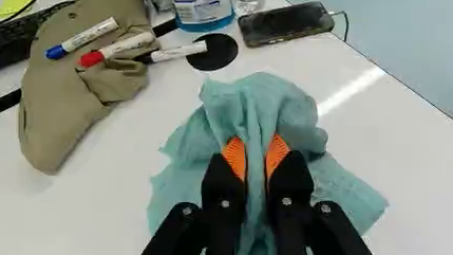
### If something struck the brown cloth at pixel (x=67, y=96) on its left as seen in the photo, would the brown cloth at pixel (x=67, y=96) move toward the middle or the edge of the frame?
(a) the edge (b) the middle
(b) the middle

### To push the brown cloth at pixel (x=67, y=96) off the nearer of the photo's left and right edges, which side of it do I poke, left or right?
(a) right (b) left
(a) right

